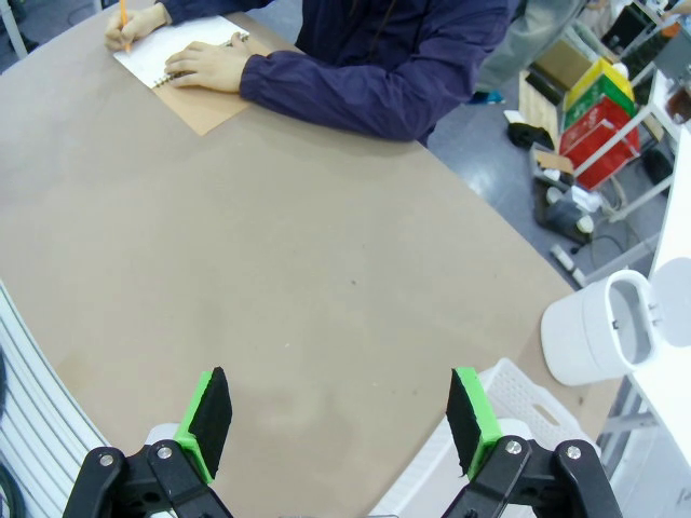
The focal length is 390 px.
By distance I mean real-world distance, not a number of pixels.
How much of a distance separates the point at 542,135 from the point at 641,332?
1.842m

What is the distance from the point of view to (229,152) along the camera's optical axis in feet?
1.666

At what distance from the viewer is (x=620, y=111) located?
63.47 inches

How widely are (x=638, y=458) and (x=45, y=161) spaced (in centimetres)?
211.7

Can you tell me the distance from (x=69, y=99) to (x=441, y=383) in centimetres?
70.2

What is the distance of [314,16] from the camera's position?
0.630 m

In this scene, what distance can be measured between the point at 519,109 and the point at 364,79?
76.23 inches

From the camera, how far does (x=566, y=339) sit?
17.94 inches

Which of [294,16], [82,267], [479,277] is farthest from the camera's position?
[294,16]

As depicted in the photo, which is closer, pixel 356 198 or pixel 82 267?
pixel 82 267

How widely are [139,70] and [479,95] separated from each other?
75.96 inches

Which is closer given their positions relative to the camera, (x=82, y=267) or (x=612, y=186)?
(x=82, y=267)

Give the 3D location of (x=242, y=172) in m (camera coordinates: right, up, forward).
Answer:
(-0.137, 0.130, 0.501)

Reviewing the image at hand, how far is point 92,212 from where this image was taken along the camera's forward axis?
43.4 centimetres

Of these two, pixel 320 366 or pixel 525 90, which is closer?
pixel 320 366

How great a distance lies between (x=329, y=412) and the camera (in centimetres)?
41.9

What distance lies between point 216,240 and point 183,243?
42mm

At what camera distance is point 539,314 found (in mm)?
527

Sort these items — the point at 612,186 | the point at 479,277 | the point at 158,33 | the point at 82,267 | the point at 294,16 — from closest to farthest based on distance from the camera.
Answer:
the point at 82,267 → the point at 479,277 → the point at 158,33 → the point at 294,16 → the point at 612,186

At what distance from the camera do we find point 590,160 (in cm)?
173.9

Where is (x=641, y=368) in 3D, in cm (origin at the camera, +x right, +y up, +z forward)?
(37.9, -12.7, 38.8)

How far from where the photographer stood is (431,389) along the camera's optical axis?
17.85 inches

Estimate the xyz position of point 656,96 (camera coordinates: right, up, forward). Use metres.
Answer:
(1.450, 0.805, 1.273)
